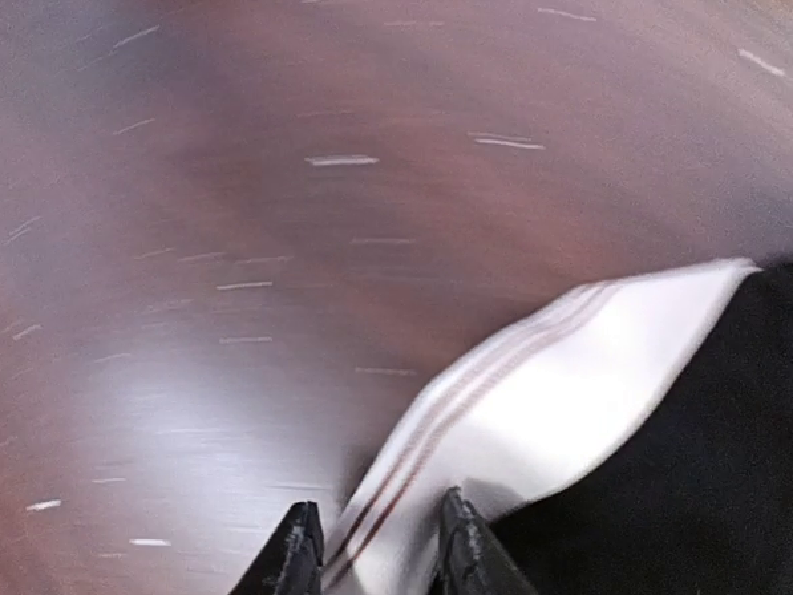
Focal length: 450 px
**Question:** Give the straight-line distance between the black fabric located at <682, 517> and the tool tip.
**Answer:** 7.7 centimetres.

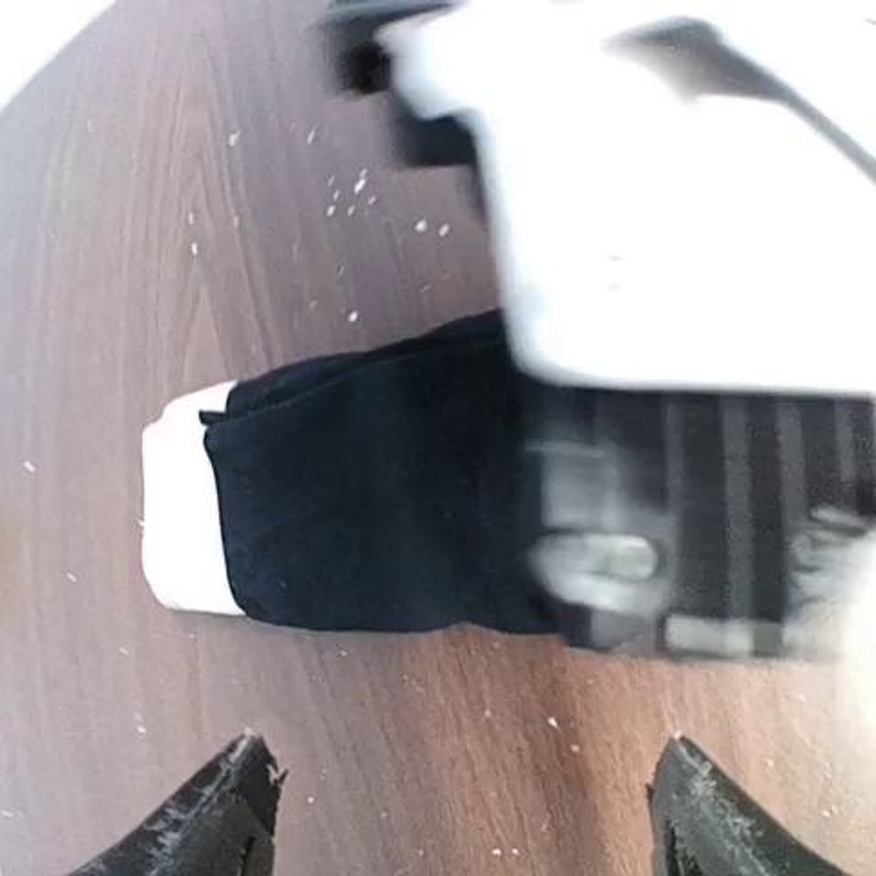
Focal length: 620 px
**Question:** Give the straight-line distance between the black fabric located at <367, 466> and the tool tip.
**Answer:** 10.6 centimetres.

